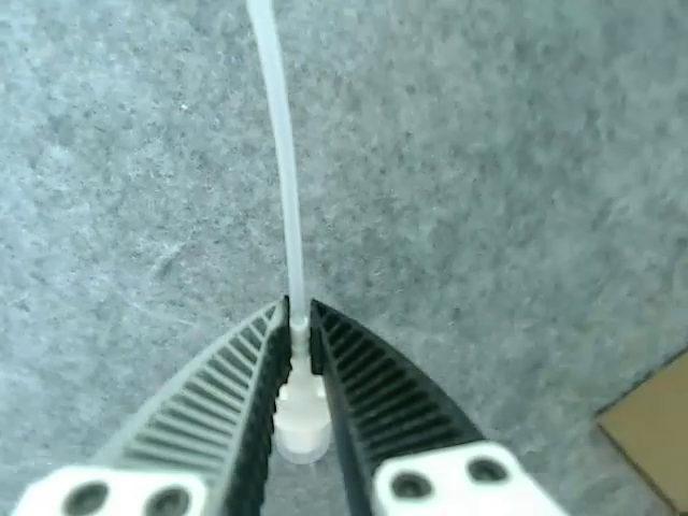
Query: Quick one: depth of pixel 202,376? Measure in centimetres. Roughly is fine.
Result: 10 cm
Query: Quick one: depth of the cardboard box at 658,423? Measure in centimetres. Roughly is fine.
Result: 19 cm
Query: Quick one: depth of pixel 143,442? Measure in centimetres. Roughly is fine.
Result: 9 cm
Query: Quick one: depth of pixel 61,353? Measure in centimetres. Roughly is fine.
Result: 17 cm
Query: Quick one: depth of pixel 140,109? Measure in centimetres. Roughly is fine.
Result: 15 cm
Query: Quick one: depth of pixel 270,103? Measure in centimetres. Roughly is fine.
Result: 15 cm
